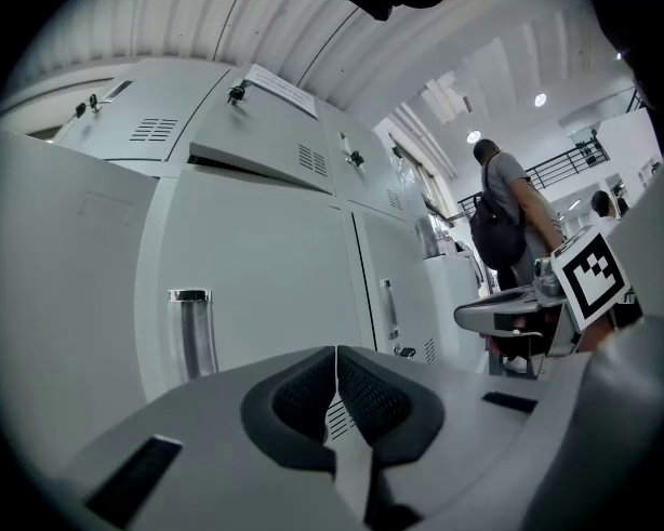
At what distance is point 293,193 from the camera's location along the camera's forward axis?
253mm

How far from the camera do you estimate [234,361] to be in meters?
0.140

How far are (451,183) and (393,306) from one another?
23.938ft

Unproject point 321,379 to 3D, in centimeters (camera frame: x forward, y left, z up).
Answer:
(8.8, 0.7, -6.9)

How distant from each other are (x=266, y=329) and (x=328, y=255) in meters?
0.140

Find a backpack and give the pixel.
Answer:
(508, 213)

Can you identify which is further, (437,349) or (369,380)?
(437,349)

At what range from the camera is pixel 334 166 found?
0.343 meters

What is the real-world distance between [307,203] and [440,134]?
619.4cm

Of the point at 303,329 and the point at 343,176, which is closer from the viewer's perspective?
the point at 303,329

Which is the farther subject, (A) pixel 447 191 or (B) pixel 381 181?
(A) pixel 447 191

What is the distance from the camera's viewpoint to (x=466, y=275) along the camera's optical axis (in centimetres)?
56.1

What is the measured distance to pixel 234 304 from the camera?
6.24 inches

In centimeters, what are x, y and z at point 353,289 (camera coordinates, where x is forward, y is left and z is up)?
(27.1, -3.5, -4.0)

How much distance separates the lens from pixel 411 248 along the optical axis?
0.439 metres

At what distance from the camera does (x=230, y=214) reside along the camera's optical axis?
18.1 centimetres

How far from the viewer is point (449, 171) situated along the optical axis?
15.746ft

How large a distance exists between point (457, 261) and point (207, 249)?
2.363 feet
